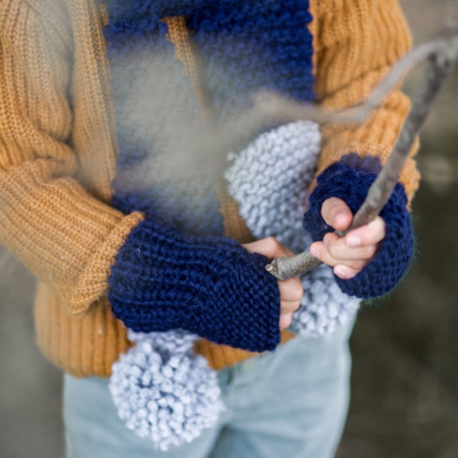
Could you tell me the width of the large gray pom pom at 165,389?

~8.4 centimeters

How much distance lies between the large gray pom pom at 165,389 and the navy fingerless mitten at 195,288, point to point?

~9.7 centimeters

Next: overall length of the navy fingerless mitten at 195,288.

~13.2 centimeters

Quick check: the navy fingerless mitten at 195,288 wider than 10 centimeters? Reply YES or NO.

NO

